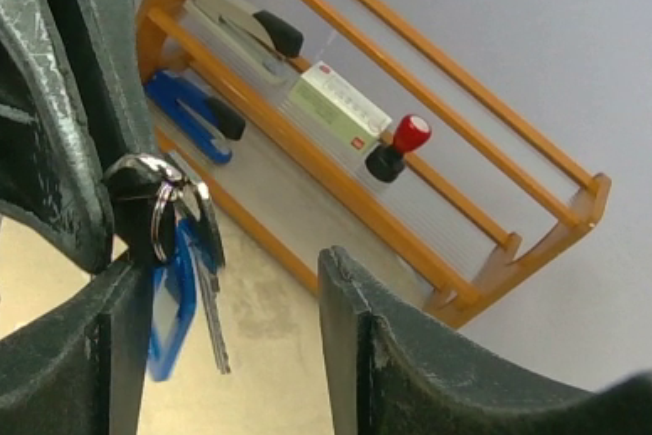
Prompt: Relative to the gripper, is the blue tag on the left? Answer yes or no.
Response: Yes

Prompt: How far into the scene is the blue tag, counting from the camera? Use cm. Just the number.
Response: 13.3

